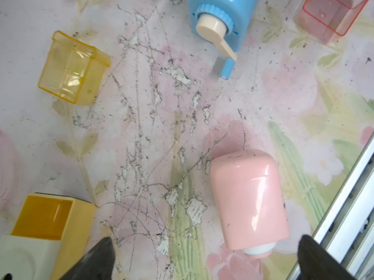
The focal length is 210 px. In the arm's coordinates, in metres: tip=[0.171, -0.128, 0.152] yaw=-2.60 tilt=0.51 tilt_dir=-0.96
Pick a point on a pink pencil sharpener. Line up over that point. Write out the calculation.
Pink pencil sharpener: at (247, 197)
Going straight down, the gripper lands at: (211, 182)
Gap right in the picture ≈ 0.028 m
Gap up in the picture ≈ 0.005 m, after correcting for the viewing angle (in raw pixels, the point is below the landing spot)
Picture right, in the arm's axes = (cos(yaw), sin(yaw)) = (cos(-2.60), sin(-2.60)) = (-0.857, -0.516)
Picture up, in the arm's axes = (-sin(yaw), cos(yaw)) = (0.516, -0.857)
Move = gap right × picture right + gap up × picture up = 0.028 × (-0.857, -0.516) + 0.005 × (0.516, -0.857) = (-0.021, -0.019) m
Target = tip + move = (0.171, -0.128) + (-0.021, -0.019) = (0.150, -0.147) m
Length of the move = √((-0.021)² + (-0.019)²) = 0.028 m
Lined up to begin with (within 0.02 m)? 0.028 ≥ 0.02, so no
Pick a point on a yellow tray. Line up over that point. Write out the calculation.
Yellow tray: at (72, 69)
Going straight down, the gripper lands at: (211, 182)
Gap right in the picture ≈ -0.161 m
Gap up in the picture ≈ 0.124 m
Picture right, in the arm's axes = (cos(yaw), sin(yaw)) = (cos(-2.60), sin(-2.60)) = (-0.857, -0.516)
Picture up, in the arm's axes = (-sin(yaw), cos(yaw)) = (0.516, -0.857)
Move = gap right × picture right + gap up × picture up = -0.161 × (-0.857, -0.516) + 0.124 × (0.516, -0.857) = (0.202, -0.023) m
Target = tip + move = (0.171, -0.128) + (0.202, -0.023) = (0.373, -0.151) m
Length of the move = √(0.202² + (-0.023)²) = 0.203 m
Lined up to begin with (within 0.02 m)? 0.203 ≥ 0.02, so no
